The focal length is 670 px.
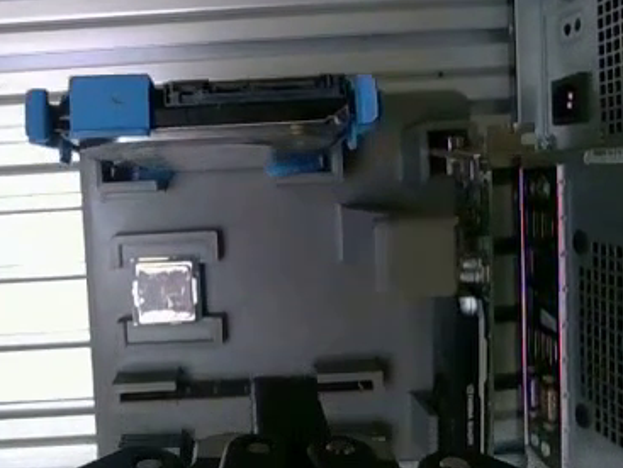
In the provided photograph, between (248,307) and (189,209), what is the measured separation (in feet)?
0.209

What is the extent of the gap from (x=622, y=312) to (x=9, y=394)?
0.316 meters

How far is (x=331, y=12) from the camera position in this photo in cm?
37.4

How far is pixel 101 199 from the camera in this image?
0.358 metres

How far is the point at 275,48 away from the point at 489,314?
0.596ft

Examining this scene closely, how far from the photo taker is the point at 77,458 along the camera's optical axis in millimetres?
375

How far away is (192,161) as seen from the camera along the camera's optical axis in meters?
0.308

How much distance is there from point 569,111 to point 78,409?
309 millimetres

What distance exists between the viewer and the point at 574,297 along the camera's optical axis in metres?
0.333

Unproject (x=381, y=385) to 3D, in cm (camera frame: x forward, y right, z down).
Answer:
(36.2, 3.6, 8.0)

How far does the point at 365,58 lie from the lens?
378 mm

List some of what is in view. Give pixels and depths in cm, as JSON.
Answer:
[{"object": "thin dark strip", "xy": [187, 389], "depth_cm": 36.4}]

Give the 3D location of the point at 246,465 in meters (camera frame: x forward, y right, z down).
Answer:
(0.107, -0.010, 0.037)

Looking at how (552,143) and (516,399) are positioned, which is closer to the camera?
(552,143)

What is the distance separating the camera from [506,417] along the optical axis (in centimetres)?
40.4

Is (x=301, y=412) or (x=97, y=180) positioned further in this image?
(x=97, y=180)

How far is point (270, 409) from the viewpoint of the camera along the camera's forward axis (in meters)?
0.145

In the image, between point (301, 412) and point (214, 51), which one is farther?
point (214, 51)
